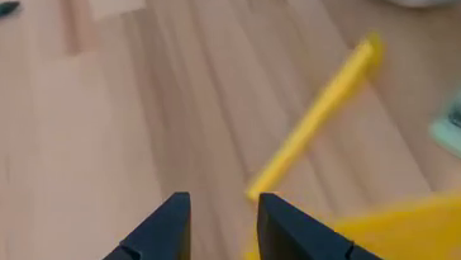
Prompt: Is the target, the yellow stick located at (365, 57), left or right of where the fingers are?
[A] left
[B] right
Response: B

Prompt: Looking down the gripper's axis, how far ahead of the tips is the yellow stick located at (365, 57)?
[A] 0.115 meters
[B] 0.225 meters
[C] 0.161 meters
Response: C

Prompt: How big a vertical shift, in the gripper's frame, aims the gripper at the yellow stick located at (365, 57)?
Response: 0.013 meters up

